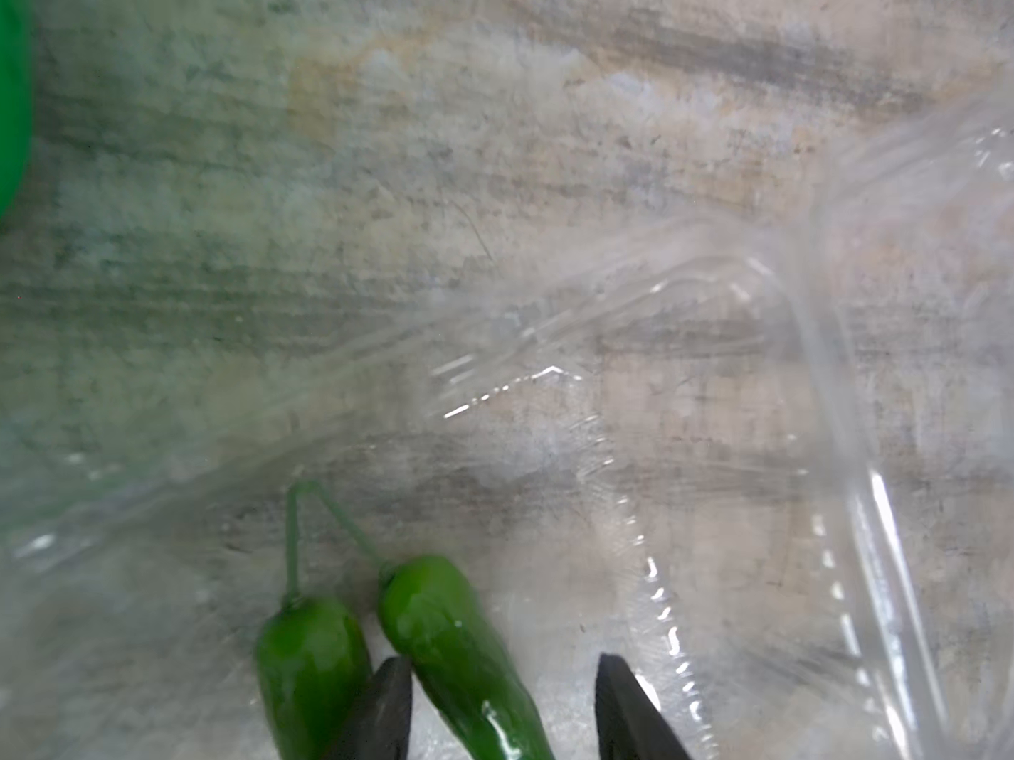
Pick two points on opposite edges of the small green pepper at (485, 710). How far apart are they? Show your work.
Physical size ≈ 1.6 cm
Opposite edges: (453, 730), (525, 687)
Apparent size = √((525 - 453)² + (730 - 687)²) = 84 px
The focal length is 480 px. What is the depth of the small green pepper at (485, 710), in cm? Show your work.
Depth = focal length · physical size / apparent size = 480 · 1.6 / 84 = 9.1 cm
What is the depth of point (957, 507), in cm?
16.5
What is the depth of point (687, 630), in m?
0.137
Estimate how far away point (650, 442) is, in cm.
13.1
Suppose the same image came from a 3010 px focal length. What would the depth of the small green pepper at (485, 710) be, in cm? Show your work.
Depth = focal length · physical size / apparent size = 3010 · 1.6 / 84 = 57.3 cm
